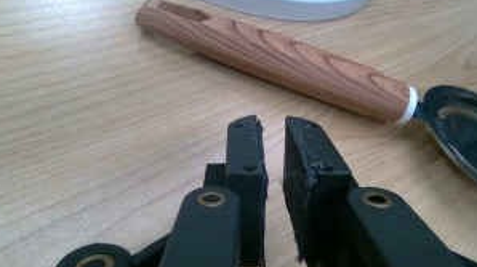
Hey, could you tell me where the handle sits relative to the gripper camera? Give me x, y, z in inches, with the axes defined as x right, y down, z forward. 0.3, -1.4, 5.6
